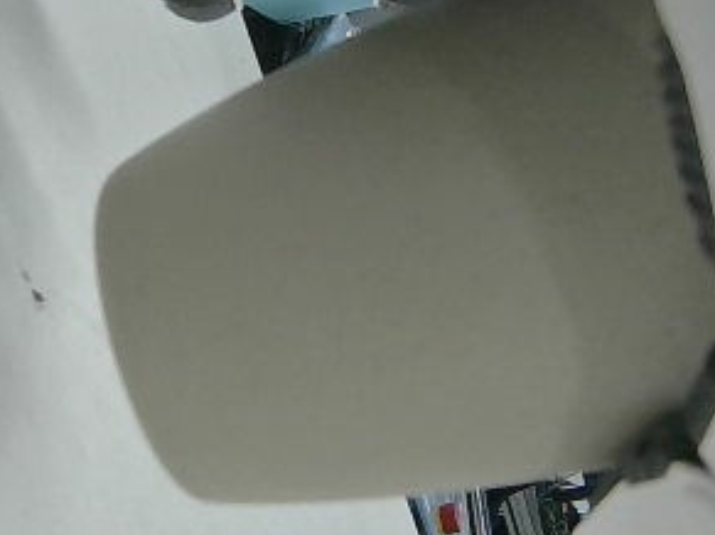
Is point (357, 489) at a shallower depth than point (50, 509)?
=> yes
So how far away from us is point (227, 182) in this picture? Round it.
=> 12 cm
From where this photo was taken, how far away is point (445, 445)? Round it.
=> 12 cm
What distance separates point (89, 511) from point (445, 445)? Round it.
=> 16 cm
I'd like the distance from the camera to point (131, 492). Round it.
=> 29 cm
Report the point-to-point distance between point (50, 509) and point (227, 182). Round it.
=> 15 cm
